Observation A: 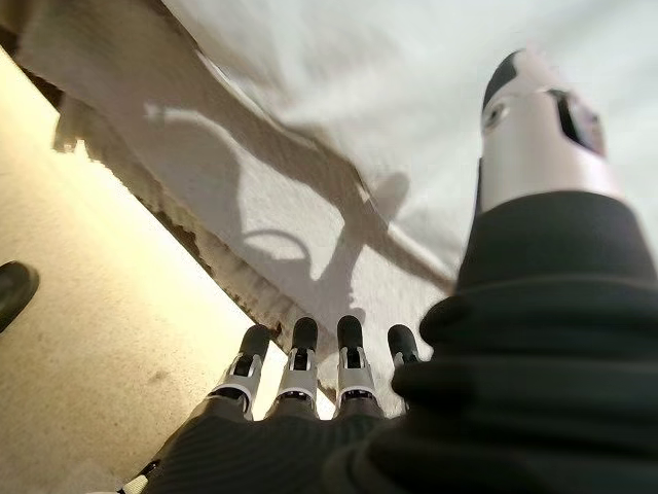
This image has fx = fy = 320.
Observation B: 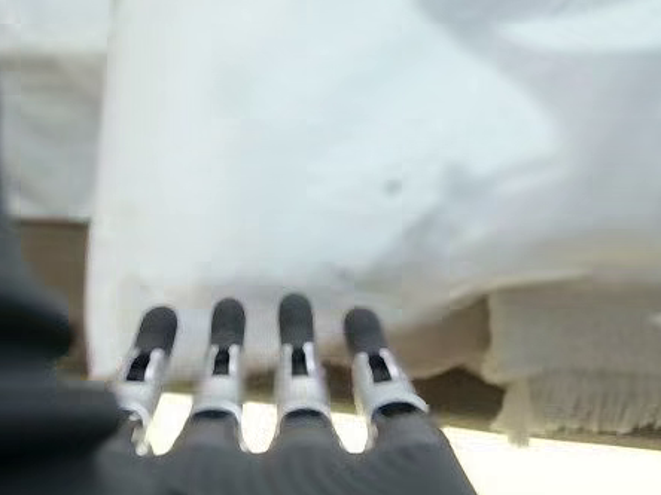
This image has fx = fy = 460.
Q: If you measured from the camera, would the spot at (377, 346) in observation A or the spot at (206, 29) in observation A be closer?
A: The spot at (206, 29) in observation A
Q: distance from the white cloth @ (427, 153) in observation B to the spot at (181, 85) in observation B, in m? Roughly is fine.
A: Approx. 0.14m
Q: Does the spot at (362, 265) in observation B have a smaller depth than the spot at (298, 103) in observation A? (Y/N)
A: N
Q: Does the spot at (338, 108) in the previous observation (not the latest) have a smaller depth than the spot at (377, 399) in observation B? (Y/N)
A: N
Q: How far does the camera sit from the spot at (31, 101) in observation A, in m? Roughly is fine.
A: Approx. 0.47m
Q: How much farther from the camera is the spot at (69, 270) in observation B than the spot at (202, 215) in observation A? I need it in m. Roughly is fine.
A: 0.20m
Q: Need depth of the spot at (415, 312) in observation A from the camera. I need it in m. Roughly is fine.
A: Approx. 0.21m
